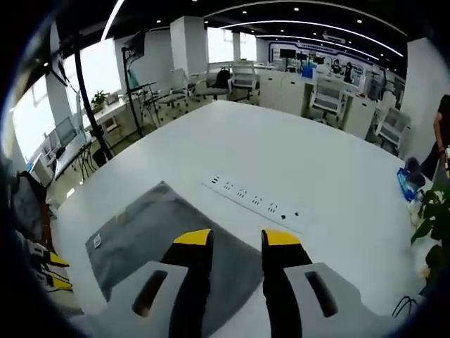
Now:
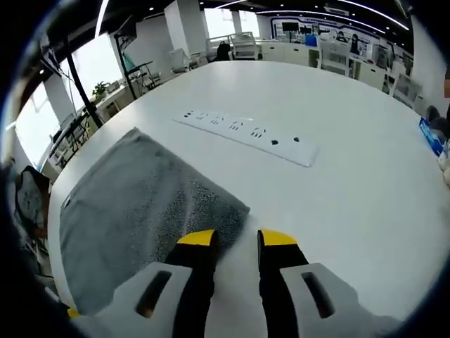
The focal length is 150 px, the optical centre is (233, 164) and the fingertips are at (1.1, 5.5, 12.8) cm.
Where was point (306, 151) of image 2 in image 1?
[302, 221]
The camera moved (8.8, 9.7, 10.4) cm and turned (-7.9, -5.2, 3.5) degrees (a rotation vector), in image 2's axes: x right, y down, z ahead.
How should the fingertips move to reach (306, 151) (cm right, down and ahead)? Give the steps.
Same point in image 1: (302, 221)
Lens distortion: too large to triangulate
Estimated depth ≈ 18.5 cm
Right of the camera ≈ 10.0 cm
Down from the camera ≈ -1.9 cm
From the fingertips = (right, down, depth) − fingertips = (10.0, -1.9, 18.5) − (1.1, 5.5, 12.8) = (8.9, -7.4, 5.7) cm
Between the fingers? no
